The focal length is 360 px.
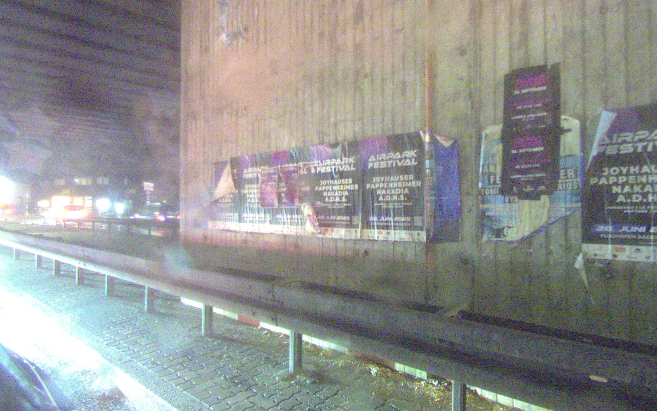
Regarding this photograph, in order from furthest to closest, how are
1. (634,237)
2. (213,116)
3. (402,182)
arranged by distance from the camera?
(213,116) > (402,182) > (634,237)

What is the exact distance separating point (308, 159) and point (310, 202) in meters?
0.40

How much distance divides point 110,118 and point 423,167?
16141 mm

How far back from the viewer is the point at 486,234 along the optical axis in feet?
8.03

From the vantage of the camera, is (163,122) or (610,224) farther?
(163,122)

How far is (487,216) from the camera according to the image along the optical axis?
247 cm

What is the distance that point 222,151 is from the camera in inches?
173

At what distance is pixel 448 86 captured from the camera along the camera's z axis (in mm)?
2688

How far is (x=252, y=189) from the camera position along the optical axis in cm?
403

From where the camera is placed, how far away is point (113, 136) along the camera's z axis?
18.3 metres

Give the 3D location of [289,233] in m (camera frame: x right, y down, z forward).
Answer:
(-0.39, 0.28, 3.69)

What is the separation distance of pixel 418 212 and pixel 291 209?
1.36 meters

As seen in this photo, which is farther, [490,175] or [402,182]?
[402,182]

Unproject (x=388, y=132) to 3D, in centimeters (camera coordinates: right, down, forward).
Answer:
(49, -59, 298)

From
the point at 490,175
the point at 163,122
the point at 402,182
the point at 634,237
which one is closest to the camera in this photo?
the point at 634,237

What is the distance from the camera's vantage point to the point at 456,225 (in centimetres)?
265

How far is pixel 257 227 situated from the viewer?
13.0 ft

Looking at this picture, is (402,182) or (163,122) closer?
(402,182)

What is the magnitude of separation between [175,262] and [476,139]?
8073mm

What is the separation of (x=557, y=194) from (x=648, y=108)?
612mm

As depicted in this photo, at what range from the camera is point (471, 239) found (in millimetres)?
2573

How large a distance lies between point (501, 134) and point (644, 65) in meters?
0.78

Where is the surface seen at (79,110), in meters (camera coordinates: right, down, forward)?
(-9.36, -3.47, 13.60)
